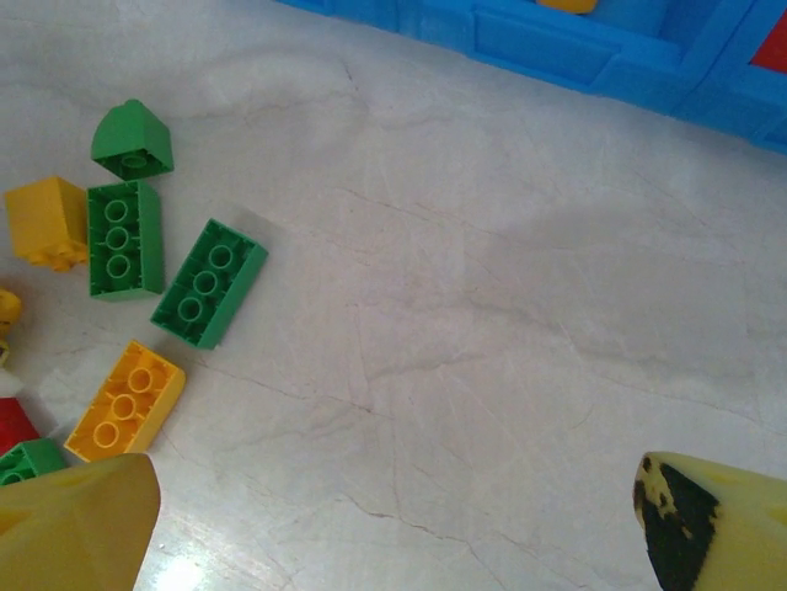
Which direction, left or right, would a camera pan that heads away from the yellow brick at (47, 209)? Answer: right
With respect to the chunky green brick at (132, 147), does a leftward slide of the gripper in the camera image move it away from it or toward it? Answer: toward it
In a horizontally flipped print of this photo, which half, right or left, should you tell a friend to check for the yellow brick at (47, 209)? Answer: right
